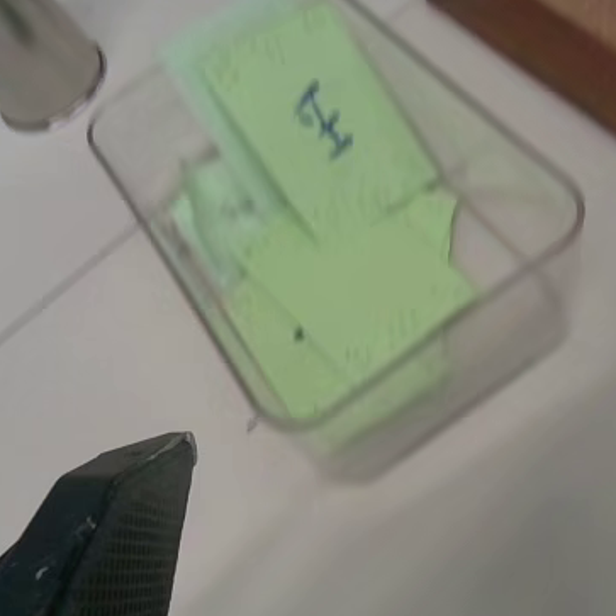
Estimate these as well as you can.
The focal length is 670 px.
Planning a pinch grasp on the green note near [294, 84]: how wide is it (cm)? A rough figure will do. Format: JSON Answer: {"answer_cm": 5}
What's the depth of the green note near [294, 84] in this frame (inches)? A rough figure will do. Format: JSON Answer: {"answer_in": 10}
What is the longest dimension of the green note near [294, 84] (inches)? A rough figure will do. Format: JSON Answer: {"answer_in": 3}
